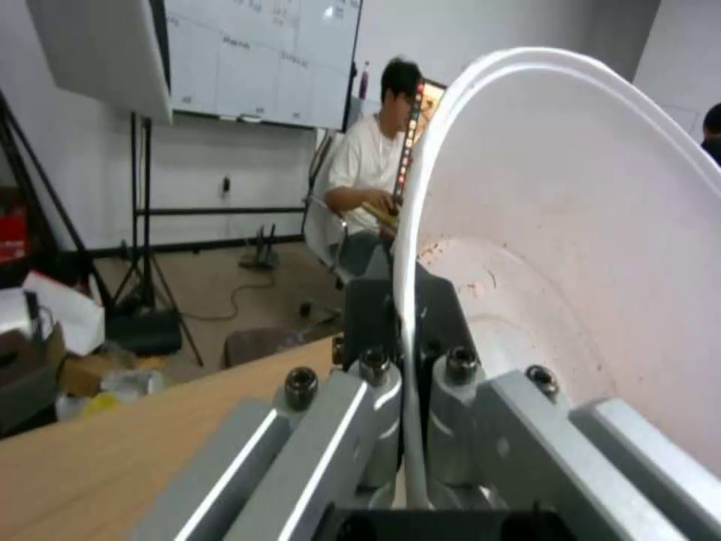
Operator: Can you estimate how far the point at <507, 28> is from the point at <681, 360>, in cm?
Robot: 462.5
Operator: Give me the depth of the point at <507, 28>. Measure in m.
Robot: 4.039
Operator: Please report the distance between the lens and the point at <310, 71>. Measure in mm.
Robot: 2901
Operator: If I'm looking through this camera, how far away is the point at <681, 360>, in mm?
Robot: 195
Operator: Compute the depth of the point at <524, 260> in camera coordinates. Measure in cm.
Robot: 22.4
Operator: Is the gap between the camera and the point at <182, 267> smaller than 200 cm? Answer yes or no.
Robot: no
